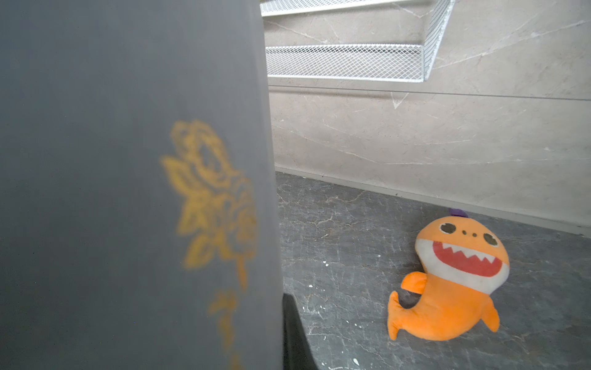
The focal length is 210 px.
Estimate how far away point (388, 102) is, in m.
0.410
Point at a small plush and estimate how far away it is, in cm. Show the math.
Pixel: (460, 251)
Edge pixels: (439, 340), (462, 211)
Size in the image = sqrt((462 - 439)^2 + (340 - 211)^2) = 131 px
Real size: about 20.4 cm
Depth = focal length * real size / size in the image = 210 * 20.4 / 131 = 32.7 cm
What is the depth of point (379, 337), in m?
0.335
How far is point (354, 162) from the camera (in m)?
0.537
